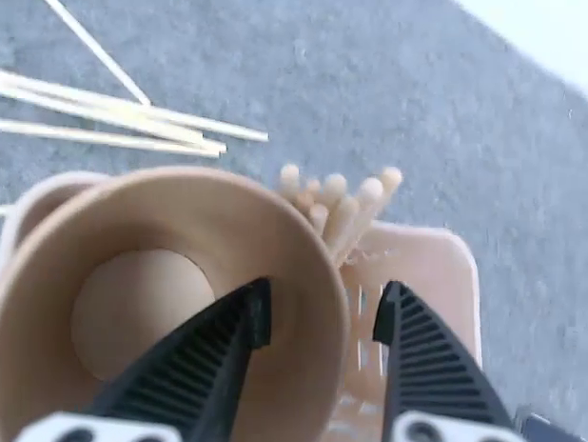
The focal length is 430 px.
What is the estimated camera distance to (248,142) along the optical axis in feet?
1.041

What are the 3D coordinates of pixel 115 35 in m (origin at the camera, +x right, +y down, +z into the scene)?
(-0.120, -0.125, 0.292)

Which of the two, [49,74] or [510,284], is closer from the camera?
[49,74]

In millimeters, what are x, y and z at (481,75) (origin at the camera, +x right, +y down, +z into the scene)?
(211, -163, 481)

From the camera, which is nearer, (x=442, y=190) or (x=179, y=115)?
(x=179, y=115)

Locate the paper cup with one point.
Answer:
[177,277]

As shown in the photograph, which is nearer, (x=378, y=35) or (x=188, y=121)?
(x=188, y=121)

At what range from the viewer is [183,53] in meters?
0.312

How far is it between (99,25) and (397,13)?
0.293m

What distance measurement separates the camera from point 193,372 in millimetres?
91

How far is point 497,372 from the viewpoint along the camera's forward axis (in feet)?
1.226

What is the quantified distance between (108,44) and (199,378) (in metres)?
0.270

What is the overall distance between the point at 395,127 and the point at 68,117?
0.871ft

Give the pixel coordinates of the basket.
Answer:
(434,268)

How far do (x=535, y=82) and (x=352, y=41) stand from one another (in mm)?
280

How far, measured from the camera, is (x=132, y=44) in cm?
29.7

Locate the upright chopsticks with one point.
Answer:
(343, 196)

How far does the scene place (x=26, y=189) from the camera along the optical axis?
9.62 inches

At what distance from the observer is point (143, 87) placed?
29.1 centimetres

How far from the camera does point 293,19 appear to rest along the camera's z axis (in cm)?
37.2
